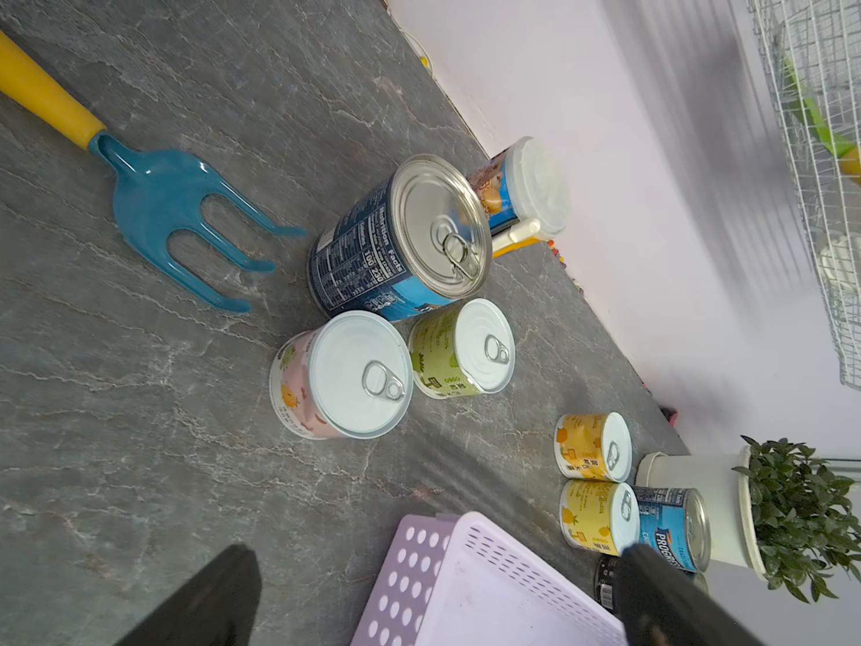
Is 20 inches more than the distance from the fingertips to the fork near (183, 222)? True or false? True.
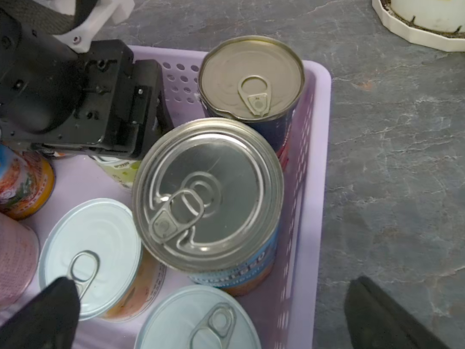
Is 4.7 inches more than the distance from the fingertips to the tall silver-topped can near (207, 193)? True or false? True.
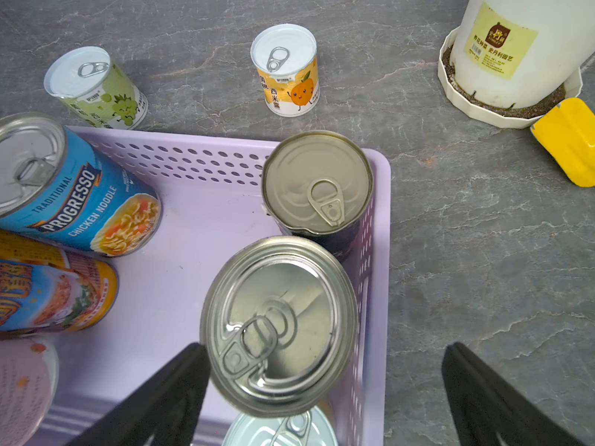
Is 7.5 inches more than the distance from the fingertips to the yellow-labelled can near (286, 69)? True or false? False.
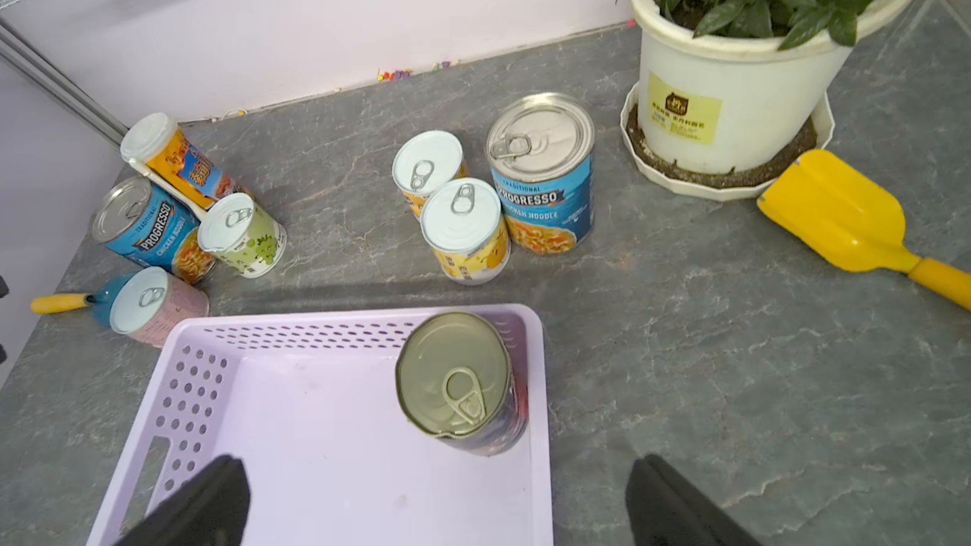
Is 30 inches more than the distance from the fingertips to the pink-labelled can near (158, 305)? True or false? True.
